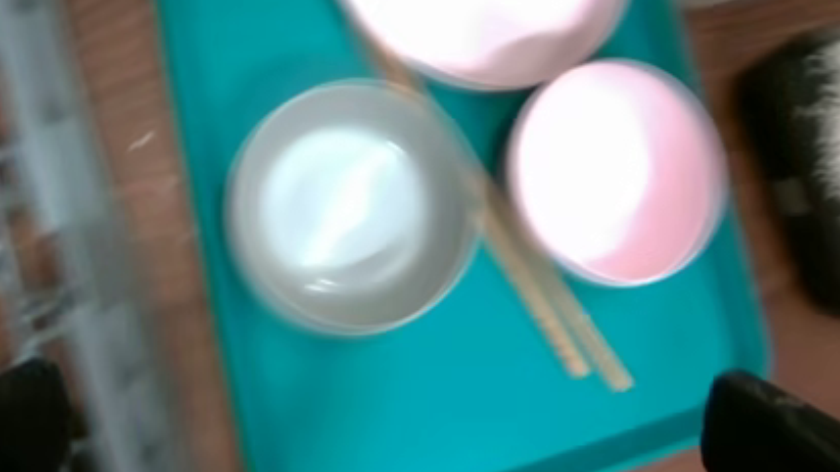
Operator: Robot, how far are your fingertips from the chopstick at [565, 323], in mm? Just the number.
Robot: 306
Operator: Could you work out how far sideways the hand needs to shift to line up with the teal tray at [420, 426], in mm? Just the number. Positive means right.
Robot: 18
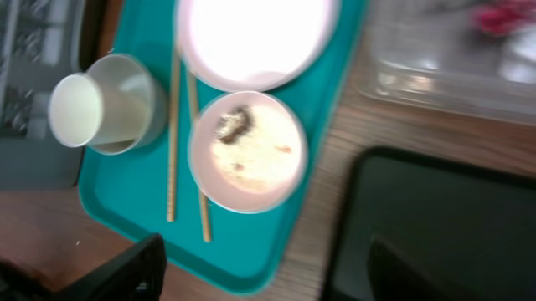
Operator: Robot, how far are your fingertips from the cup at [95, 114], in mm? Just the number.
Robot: 256
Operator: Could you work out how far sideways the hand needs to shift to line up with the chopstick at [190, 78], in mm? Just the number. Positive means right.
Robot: -96
